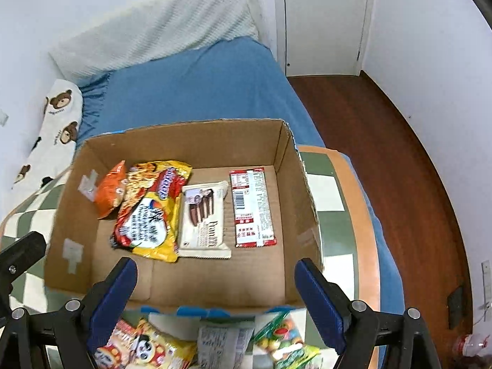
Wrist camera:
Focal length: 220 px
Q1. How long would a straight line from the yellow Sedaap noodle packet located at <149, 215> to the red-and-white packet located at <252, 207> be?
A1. 15.2 cm

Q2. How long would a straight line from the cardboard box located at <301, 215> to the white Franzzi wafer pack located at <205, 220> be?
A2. 13.1 cm

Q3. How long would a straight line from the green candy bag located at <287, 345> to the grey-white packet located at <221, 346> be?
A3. 9.1 cm

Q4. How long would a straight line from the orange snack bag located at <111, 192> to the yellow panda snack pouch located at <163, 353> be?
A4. 24.9 cm

